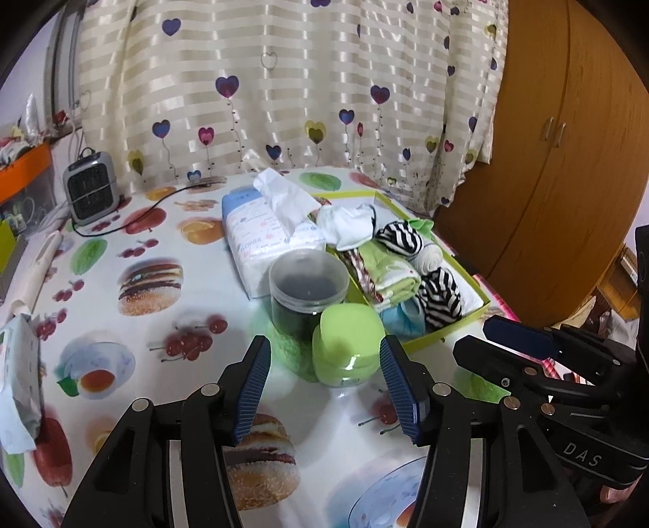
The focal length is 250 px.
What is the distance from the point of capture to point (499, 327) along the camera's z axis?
13.7 centimetres

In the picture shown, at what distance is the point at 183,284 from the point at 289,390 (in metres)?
0.173

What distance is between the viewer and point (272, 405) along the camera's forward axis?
0.181m

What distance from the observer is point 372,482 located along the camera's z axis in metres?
0.140

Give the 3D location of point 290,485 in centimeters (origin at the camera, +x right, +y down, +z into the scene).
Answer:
(-2.4, 15.3, 13.4)

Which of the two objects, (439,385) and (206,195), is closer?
(439,385)

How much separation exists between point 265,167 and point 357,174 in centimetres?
27.1

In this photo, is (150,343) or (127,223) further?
(127,223)

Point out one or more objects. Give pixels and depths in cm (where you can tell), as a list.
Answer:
- counter [101,252]
- green lidded jar [347,343]: 16.5 cm

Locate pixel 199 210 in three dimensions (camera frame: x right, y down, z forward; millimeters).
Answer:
(-214, -113, 382)

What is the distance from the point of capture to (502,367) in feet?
0.306

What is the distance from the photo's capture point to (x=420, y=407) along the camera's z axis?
0.068 metres

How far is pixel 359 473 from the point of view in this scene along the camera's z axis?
146 mm

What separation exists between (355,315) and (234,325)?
0.123 meters

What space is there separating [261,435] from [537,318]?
104.3cm

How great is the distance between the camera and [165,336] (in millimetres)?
208

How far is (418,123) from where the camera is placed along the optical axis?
0.718 meters
